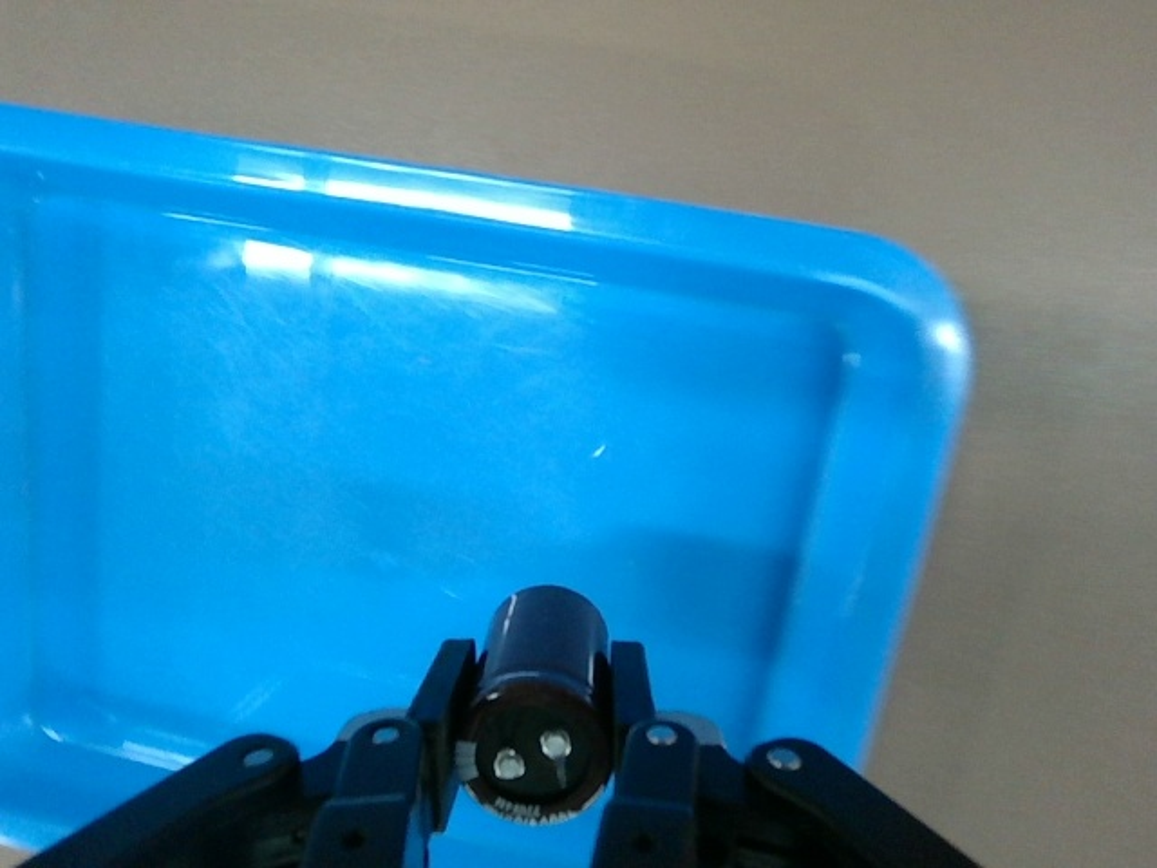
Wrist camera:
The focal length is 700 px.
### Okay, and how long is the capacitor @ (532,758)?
It comes to about 49mm.

